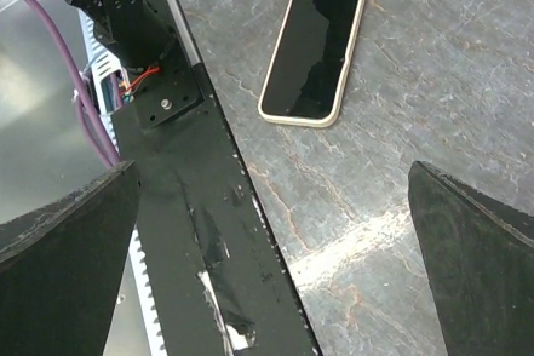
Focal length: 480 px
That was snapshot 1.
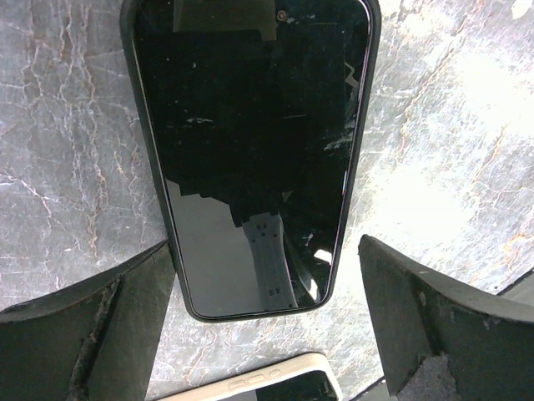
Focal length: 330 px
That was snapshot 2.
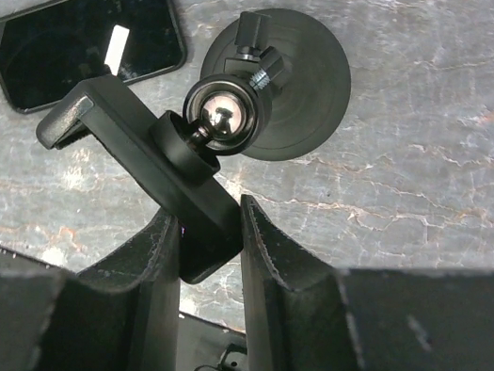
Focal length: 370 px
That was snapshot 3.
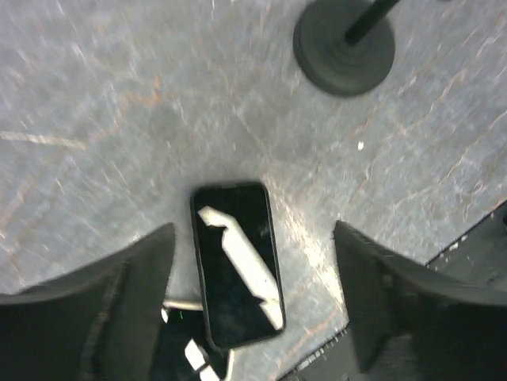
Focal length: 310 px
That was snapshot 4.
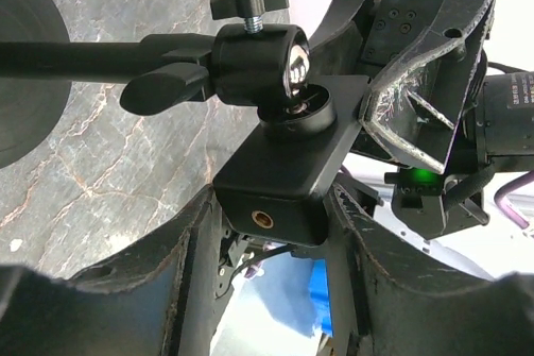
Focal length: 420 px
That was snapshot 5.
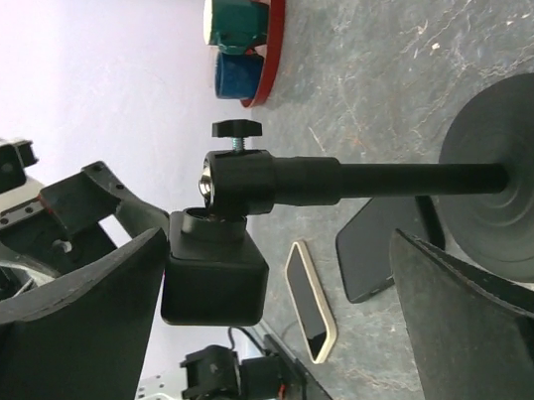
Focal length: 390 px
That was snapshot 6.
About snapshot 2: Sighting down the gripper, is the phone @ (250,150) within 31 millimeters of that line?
no
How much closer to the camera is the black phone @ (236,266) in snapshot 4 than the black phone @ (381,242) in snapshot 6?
45 millimeters
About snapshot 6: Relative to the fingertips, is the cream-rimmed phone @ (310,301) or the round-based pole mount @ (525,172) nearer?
the round-based pole mount
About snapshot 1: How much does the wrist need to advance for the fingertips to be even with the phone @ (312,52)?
246 millimeters
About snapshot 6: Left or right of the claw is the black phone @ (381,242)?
right
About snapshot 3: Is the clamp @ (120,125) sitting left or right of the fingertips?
left
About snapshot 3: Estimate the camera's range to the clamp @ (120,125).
106 millimeters
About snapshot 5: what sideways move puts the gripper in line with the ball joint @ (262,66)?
3 millimeters left
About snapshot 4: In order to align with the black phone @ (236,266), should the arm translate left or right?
left
